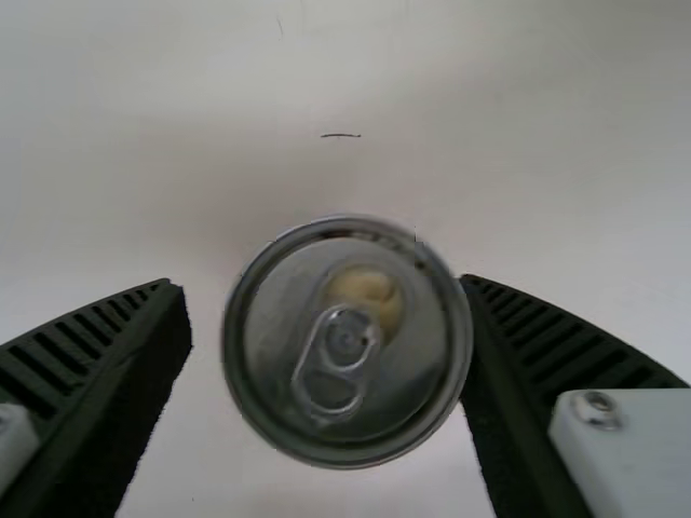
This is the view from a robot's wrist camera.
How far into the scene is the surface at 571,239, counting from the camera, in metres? 0.245 metres.
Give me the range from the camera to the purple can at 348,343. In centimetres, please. 9.5 centimetres.
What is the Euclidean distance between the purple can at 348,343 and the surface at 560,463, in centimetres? 4.6 centimetres.
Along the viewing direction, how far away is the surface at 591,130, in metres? 0.249 metres.
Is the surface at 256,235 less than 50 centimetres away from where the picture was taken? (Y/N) Y.
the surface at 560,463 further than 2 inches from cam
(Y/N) Y.
